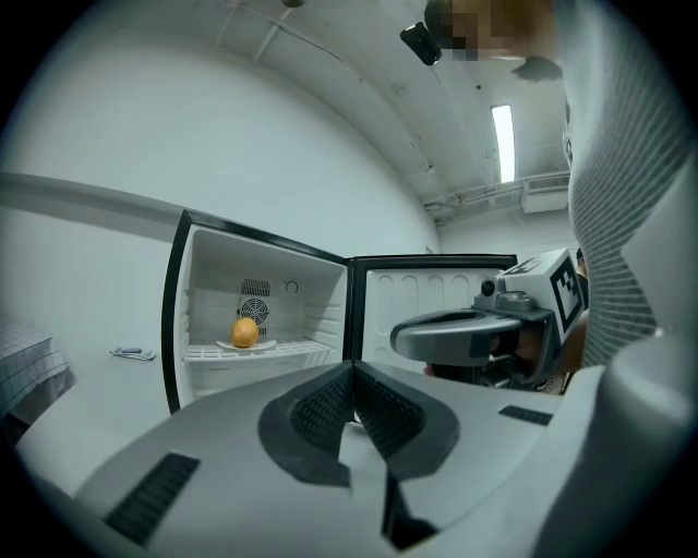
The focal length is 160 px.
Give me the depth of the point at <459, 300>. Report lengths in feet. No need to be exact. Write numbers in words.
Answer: One foot.
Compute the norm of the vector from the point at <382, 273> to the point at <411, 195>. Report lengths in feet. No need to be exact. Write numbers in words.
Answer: Nine feet.
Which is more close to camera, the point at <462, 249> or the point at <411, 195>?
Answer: The point at <411, 195>.
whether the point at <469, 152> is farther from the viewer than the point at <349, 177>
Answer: Yes.
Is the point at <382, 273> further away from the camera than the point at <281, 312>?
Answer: No.
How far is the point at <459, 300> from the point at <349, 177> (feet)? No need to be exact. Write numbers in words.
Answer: Five feet.
